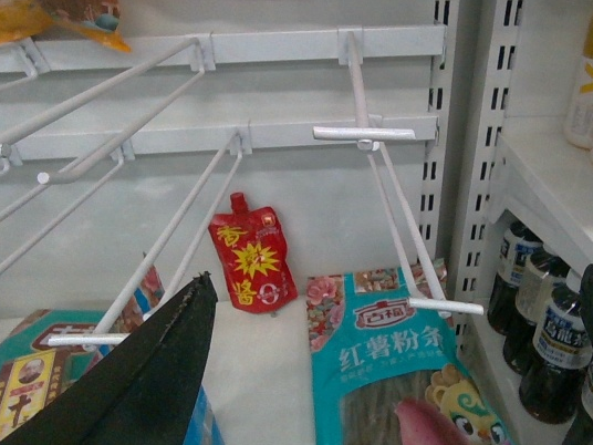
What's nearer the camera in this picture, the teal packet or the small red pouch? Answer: teal packet
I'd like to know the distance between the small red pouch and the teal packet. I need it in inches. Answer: 9
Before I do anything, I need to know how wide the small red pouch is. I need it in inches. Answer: 4
